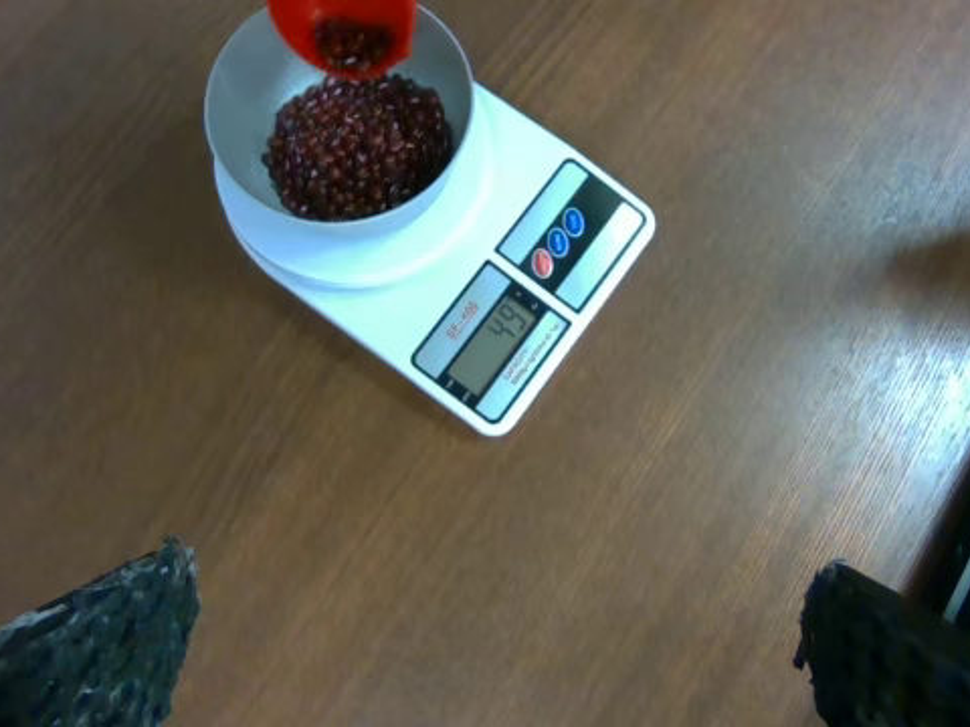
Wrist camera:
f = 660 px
In the wrist camera view, aligning the jaws with the bowl @ (259, 77) takes a move of 0.123m to the left and 0.058m up.
The remaining forward travel before the fingers are even with the white scale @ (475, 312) is 0.248m.
